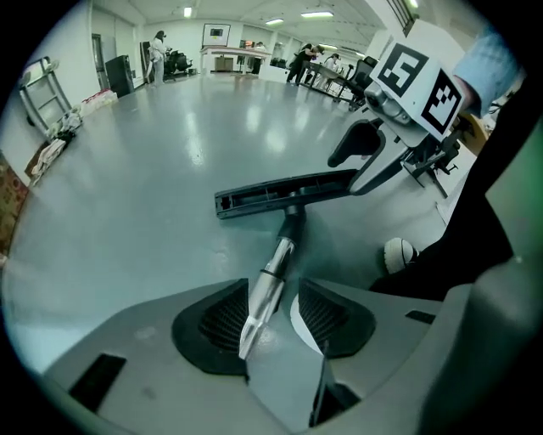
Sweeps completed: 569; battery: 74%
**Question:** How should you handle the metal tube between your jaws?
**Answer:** Grip it firmly along the tube and move it smoothly so the wide head on its end doesn't twist or knock into anything.

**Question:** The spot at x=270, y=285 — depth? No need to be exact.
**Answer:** 6 inches

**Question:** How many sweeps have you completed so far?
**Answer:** 569 sweeps

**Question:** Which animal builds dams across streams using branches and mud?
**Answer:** Beavers build dams across streams using branches and mud.

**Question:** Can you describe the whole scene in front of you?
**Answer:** I'm looking through a wide, round lens across a large room with a smooth, shiny floor and ceiling lights. Close to me, my gripper's jaws are around a metal tube with a wide, dark head on its end, and another gripper with black-and-white square markers is at the right. Further back there are people, tables and chairs.

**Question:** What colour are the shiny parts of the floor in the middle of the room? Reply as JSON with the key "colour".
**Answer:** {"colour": "grey"}

